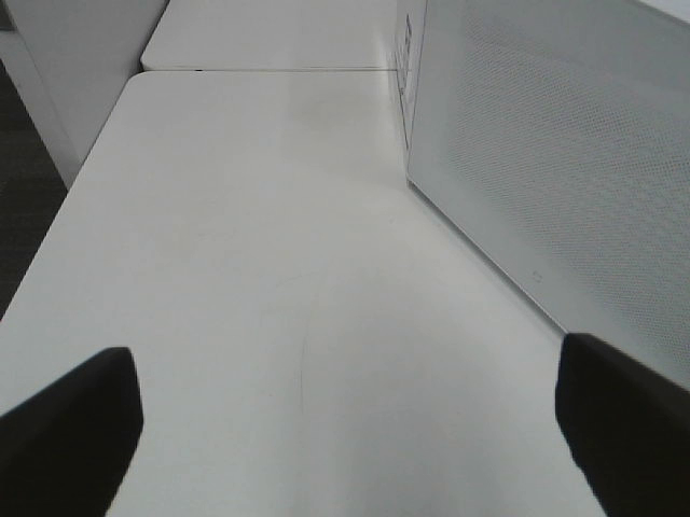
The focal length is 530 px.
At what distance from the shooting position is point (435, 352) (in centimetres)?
41.6

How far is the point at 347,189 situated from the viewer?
0.548 m

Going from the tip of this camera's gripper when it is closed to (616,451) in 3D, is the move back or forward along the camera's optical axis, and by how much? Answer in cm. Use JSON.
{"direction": "back", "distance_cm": 2.2}

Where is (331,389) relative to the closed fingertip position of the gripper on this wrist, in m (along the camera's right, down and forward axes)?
(-0.008, 0.083, 0.276)

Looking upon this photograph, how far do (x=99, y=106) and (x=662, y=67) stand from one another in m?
0.574

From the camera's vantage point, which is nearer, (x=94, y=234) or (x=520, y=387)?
(x=520, y=387)

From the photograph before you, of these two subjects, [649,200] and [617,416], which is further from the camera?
[649,200]

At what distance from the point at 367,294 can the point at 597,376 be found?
355 millimetres

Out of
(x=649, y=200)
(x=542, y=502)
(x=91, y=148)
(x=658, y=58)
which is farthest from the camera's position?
(x=91, y=148)

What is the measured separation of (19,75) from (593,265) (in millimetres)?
525

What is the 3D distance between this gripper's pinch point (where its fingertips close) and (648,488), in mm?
61

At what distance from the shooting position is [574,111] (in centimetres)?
32.8

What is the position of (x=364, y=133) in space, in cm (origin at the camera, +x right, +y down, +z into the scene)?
(2.5, -11.8, 61.3)

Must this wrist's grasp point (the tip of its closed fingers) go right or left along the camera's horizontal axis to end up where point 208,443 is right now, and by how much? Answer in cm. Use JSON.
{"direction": "left", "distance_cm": 9.3}

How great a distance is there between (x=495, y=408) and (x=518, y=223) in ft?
0.460

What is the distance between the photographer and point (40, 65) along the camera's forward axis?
508 millimetres

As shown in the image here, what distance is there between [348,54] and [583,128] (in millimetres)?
469

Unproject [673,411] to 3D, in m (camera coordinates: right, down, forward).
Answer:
(0.052, 0.028, 0.084)

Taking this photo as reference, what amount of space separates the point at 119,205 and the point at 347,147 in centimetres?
24.7

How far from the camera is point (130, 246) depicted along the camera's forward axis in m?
0.499

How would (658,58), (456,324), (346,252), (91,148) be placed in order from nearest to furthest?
(658,58) < (456,324) < (346,252) < (91,148)

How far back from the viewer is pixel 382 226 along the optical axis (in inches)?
20.09

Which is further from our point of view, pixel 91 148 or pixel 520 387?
pixel 91 148

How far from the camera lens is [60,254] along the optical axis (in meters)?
0.493

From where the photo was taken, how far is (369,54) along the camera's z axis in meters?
0.735

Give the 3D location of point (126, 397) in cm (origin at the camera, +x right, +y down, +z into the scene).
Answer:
(-4.6, 3.4, 11.3)

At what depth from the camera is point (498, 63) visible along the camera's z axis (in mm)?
369
